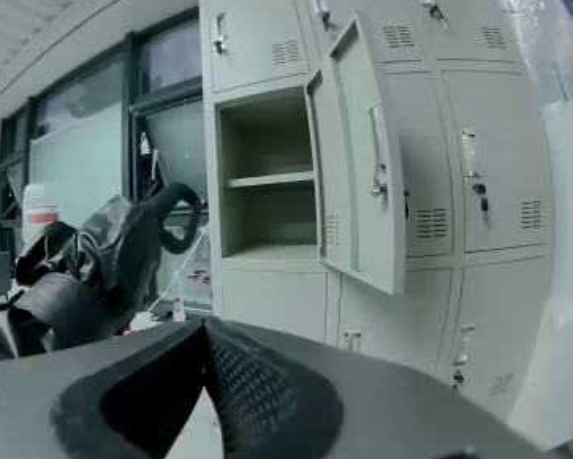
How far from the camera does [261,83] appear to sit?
1.787ft

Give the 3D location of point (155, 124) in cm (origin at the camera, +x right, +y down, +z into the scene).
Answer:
(-84.6, -70.6, 132.7)

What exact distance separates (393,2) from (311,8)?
0.228 metres

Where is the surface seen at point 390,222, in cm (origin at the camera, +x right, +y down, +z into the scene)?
(14.3, -0.8, 33.9)

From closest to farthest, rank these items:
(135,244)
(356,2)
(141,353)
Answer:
(141,353) → (135,244) → (356,2)

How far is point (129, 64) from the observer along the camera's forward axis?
1205mm

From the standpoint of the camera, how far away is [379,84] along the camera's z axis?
31.5 centimetres

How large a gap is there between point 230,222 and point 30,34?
261.5 centimetres

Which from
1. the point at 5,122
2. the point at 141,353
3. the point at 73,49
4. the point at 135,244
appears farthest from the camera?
the point at 5,122

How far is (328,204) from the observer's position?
21.55 inches

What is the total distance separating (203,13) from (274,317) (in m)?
0.906

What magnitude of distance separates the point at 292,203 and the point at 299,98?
17.31 inches

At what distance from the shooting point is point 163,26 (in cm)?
121.2

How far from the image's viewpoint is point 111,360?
0.058 metres

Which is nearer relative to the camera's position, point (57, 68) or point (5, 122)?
point (57, 68)

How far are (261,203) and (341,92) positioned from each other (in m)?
0.616

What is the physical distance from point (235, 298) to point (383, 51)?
0.722 meters

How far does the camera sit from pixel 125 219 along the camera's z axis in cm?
13.2

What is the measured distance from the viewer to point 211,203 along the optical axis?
1.922ft

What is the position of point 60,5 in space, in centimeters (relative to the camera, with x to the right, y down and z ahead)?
(-161.5, -175.6, 80.0)

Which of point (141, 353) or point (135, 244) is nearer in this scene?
point (141, 353)

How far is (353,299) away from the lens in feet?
1.867

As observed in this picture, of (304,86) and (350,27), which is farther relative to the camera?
(304,86)
